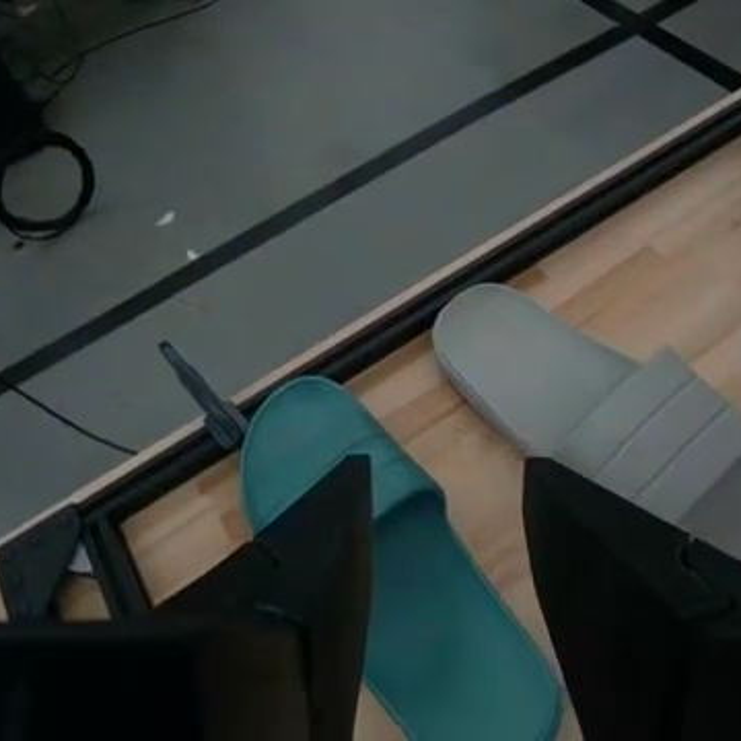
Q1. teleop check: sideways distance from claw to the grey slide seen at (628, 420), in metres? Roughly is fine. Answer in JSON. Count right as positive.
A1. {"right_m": 0.12}

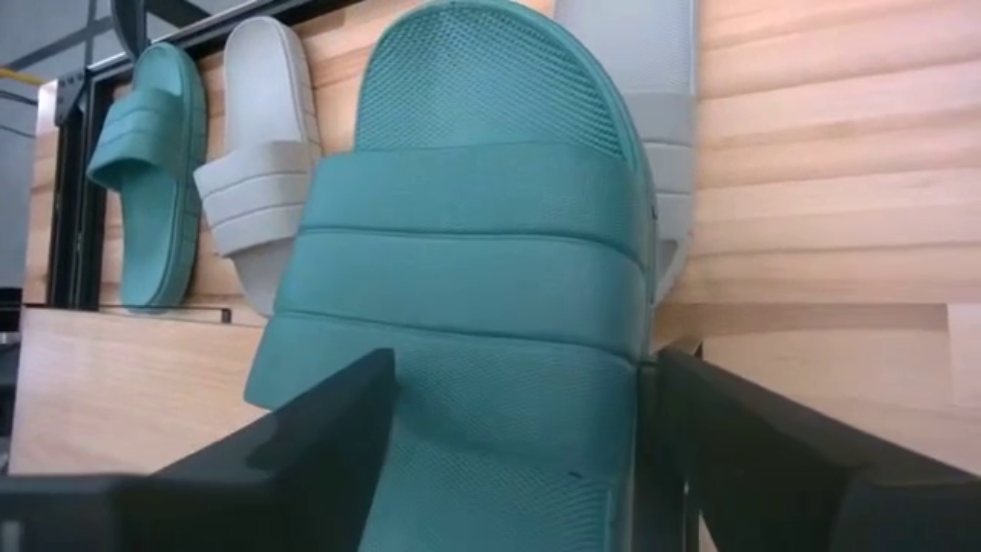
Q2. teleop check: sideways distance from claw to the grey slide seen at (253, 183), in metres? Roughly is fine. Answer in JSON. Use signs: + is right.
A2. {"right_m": -0.18}

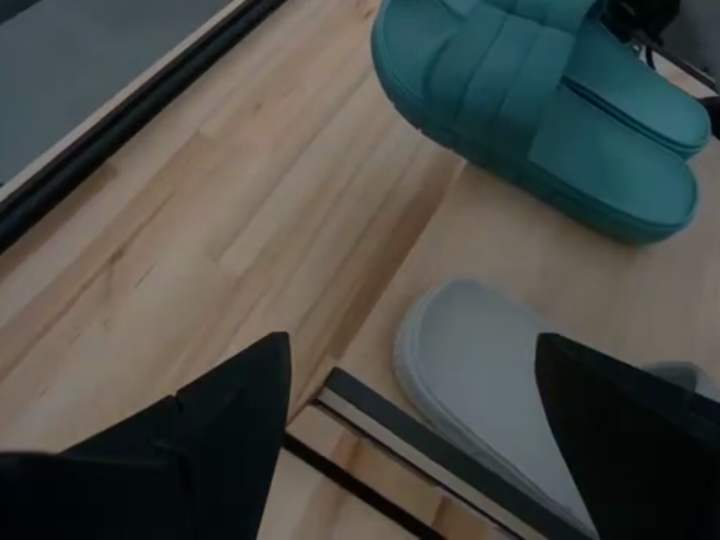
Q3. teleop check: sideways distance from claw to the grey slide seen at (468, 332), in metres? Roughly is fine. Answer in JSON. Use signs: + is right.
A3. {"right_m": 0.04}

